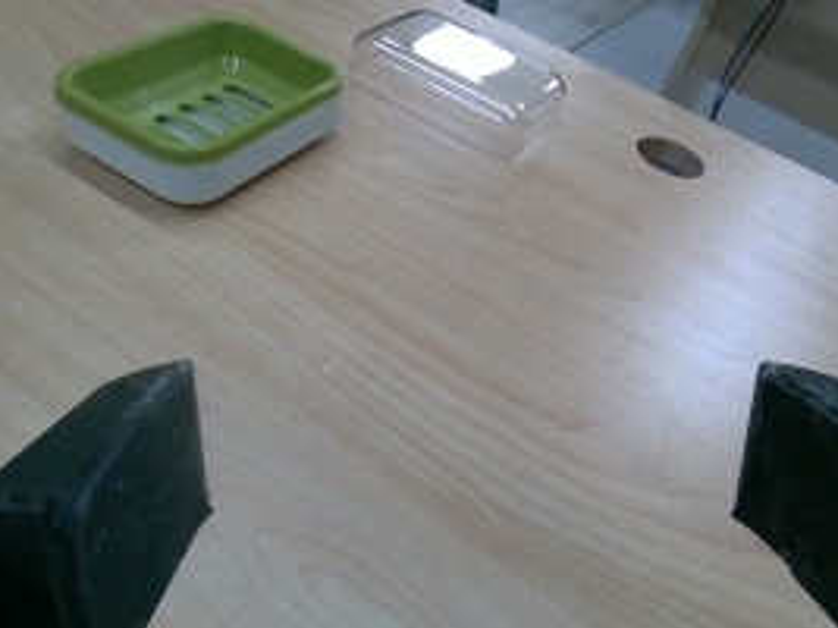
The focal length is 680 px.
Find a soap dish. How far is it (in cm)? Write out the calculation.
Location: (193, 105)
Endpoints: (86, 151), (332, 65)
Size in the image = √((332 - 86)² + (151 - 65)²) = 261 px
Physical size ≈ 13.6 cm
Distance from the camera = focal length × physical size / size in the image = 680 × 13.6 / 261 = 35.4 cm
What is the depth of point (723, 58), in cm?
159.7
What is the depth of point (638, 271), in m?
0.379
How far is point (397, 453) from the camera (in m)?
0.268
